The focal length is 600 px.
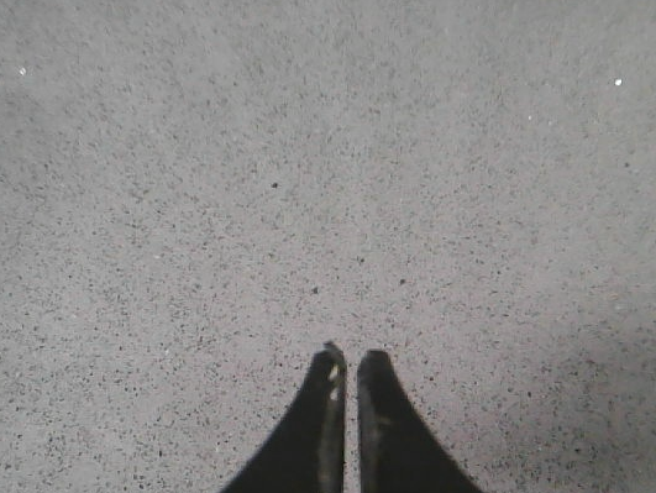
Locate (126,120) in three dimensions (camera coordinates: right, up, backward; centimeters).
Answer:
(-16.4, 10.3, -49.9)

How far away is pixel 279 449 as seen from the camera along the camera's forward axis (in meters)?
0.080

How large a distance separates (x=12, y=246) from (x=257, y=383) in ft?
0.715

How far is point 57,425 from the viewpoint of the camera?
39.5cm

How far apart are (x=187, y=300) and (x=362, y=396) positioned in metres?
0.343

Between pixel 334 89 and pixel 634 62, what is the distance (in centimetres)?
23.0

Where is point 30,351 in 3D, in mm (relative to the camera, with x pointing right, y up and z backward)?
(-200, -70, -419)

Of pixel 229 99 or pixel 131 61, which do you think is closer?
pixel 229 99

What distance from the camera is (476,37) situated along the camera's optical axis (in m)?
0.486

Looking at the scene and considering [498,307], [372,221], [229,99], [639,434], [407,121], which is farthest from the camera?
[229,99]

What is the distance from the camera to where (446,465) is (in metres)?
0.076

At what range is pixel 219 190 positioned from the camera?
457mm

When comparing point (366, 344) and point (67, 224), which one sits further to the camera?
point (67, 224)

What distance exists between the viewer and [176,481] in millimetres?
371

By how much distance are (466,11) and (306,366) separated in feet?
1.051

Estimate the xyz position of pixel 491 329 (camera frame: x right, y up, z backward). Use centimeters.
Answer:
(10.4, -5.2, -38.3)

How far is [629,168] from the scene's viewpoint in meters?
0.417

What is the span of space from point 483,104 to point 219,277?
0.236 m

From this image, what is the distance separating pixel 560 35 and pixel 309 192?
238 mm

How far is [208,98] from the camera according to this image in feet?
1.631

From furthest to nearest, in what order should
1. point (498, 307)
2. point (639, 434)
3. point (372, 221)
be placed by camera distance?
1. point (372, 221)
2. point (498, 307)
3. point (639, 434)

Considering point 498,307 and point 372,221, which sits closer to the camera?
point 498,307

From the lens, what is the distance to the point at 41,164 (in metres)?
0.488
